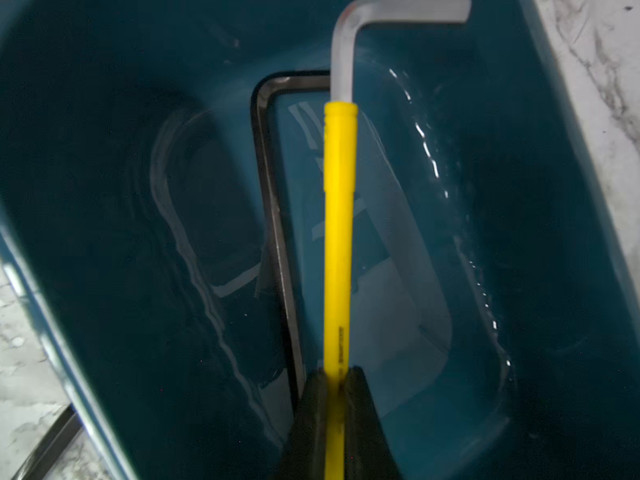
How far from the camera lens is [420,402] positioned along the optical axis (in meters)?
0.151

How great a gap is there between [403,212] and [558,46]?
5.81 inches

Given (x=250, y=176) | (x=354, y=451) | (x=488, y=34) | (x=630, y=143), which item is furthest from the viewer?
(x=630, y=143)

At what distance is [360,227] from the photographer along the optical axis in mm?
143

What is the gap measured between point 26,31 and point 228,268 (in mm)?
93

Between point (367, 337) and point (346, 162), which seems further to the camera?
point (367, 337)

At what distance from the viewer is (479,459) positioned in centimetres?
15.0

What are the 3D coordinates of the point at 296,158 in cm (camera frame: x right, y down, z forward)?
(-1.1, -3.8, 13.6)

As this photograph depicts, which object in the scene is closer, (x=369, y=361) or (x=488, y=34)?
(x=488, y=34)

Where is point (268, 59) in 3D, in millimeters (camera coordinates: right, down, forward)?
(-23, -77, 125)

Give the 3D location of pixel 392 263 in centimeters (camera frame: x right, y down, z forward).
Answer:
(4.0, 1.2, 14.6)

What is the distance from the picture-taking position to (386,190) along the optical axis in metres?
0.143

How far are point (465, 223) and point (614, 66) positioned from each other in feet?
0.503

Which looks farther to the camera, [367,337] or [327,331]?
[367,337]

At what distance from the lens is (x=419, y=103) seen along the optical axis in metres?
0.138

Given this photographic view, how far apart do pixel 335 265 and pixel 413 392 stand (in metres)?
0.113

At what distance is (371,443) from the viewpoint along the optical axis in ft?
0.211

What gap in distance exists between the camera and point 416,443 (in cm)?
15.0

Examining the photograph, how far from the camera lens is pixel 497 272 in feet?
0.462

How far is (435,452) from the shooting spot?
15.1 centimetres

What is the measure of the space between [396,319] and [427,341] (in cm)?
2.3

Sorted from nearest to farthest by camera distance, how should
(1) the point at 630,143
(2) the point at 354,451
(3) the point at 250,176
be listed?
(2) the point at 354,451, (3) the point at 250,176, (1) the point at 630,143

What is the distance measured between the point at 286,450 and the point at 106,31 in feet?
0.368
